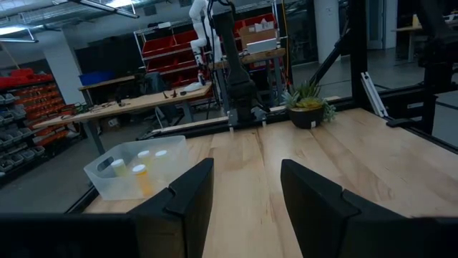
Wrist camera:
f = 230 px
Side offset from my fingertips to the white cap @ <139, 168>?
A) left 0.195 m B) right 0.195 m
A)
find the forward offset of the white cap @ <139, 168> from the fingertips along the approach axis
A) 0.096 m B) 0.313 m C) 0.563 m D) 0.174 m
B)
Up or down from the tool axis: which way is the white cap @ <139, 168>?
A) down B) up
A)
